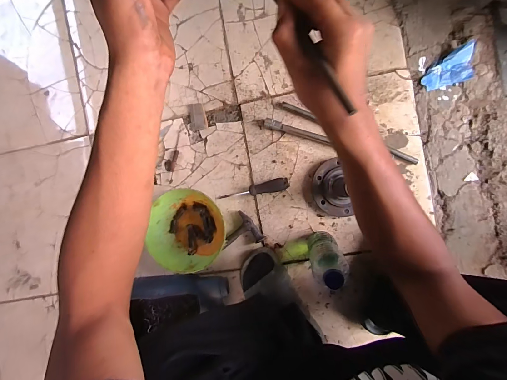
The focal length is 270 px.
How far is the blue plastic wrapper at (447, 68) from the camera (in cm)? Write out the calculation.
Opposite edges: (420, 83), (475, 44)
Physical span parallel to the image plane ≈ 15.2 cm
Apparent span = sqrt((475 - 420)^2 + (83 - 44)^2) = 67 px
Depth = focal length * physical span / apparent span = 270 * 15.2 / 67 = 61.3 cm
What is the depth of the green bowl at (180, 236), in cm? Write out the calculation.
Opposite edges: (185, 188), (185, 273)
Physical span parallel to the image plane ≈ 20.3 cm
Apparent span = 273 - 188 = 85 px
Depth = focal length * physical span / apparent span = 270 * 20.3 / 85 = 64.5 cm
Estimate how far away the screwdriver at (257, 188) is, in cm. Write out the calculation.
Opposite edges: (216, 197), (289, 183)
Physical span parallel to the image plane ≈ 17.9 cm
Apparent span = sqrt((289 - 216)^2 + (197 - 183)^2) = 74 px
Depth = focal length * physical span / apparent span = 270 * 17.9 / 74 = 65.3 cm
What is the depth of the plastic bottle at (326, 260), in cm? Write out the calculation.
Opposite edges: (312, 233), (340, 288)
Physical span parallel to the image plane ≈ 12.4 cm
Apparent span = sqrt((340 - 312)^2 + (288 - 233)^2) = 62 px
Depth = focal length * physical span / apparent span = 270 * 12.4 / 62 = 54.0 cm
